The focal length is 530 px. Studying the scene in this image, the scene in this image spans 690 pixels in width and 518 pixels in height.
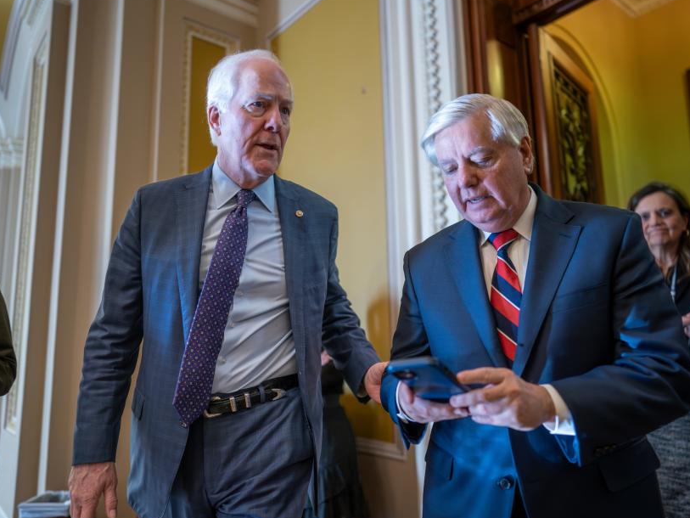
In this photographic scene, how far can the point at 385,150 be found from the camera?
3.07m

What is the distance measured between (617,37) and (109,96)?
12.7 feet

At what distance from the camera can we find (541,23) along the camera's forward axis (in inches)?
115

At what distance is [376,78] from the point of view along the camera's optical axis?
3203 millimetres

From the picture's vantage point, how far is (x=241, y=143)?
5.01ft

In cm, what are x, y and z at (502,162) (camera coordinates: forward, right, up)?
(125, 37, 22)

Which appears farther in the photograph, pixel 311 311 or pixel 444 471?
pixel 311 311

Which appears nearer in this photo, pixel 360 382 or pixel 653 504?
pixel 653 504

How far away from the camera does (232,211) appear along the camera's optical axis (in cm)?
154

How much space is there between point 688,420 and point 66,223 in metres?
3.58

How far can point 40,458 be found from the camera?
3407mm

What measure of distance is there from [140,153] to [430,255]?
9.50 ft

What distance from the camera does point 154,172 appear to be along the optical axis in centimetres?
364

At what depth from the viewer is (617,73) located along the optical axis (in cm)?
426

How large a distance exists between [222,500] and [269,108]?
3.52ft

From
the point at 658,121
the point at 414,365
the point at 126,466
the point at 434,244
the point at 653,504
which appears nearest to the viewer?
the point at 414,365

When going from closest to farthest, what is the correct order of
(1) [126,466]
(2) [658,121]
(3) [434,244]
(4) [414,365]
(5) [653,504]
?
1. (4) [414,365]
2. (5) [653,504]
3. (3) [434,244]
4. (1) [126,466]
5. (2) [658,121]

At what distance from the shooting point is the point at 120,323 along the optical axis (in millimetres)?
1419

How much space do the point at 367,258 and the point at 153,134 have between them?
70.2 inches

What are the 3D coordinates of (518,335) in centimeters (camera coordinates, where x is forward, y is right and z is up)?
(112, 36, -16)

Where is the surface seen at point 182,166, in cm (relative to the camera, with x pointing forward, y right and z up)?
(377, -115, 66)

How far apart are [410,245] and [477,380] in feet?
6.44

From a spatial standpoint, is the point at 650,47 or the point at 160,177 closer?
the point at 160,177
